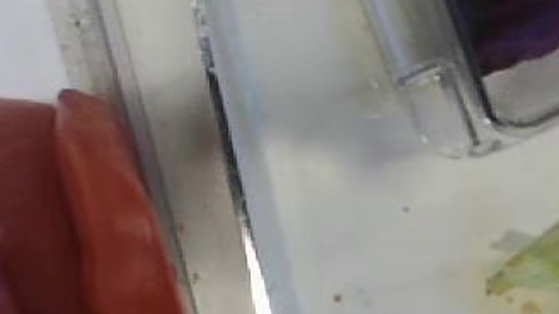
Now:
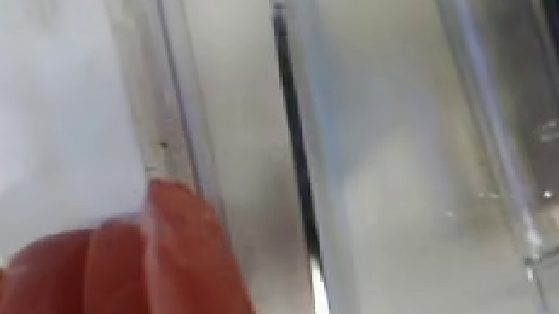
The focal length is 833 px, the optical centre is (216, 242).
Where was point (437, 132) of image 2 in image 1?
[327, 1]
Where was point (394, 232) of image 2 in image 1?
[295, 98]
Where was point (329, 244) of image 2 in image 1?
[238, 113]
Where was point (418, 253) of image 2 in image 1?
[318, 116]
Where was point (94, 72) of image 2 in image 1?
out of view
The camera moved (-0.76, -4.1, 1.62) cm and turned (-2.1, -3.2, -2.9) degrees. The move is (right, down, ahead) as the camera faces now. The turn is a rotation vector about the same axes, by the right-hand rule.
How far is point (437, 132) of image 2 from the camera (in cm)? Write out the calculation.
Match in image 1: (327, 1)
Lens distortion: small
Corrected for the turn = (327, 1) rotated by (2.1, 3.2, 2.9) degrees = (389, -28)
Parallax in y = -28 − 132 = -160 px
Pixels from centre = -28 − 242 = -270 px
Depth = (focal length × move down − pixels from centre × move ahead) ÷ parallax = (833 × (-4.1) − (-270) × 1.62) ÷ (-160) = (-3415.3 − (-437.4)) ÷ (-160) = -2977.9 ÷ (-160) = 18.6 cm
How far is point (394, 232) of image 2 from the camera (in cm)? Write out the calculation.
Match in image 1: (295, 98)
Lens distortion: small
Corrected for the turn = (295, 98) rotated by (2.1, 3.2, 2.9) degrees = (351, 71)
Parallax in y = 71 − 232 = -161 px
Pixels from centre = 71 − 242 = -171 px
Depth = (focal length × move down − pixels from centre × move ahead) ÷ parallax = (833 × (-4.1) − (-171) × 1.62) ÷ (-161) = (-3415.3 − (-277.02)) ÷ (-161) = -3138.28 ÷ (-161) = 19.5 cm
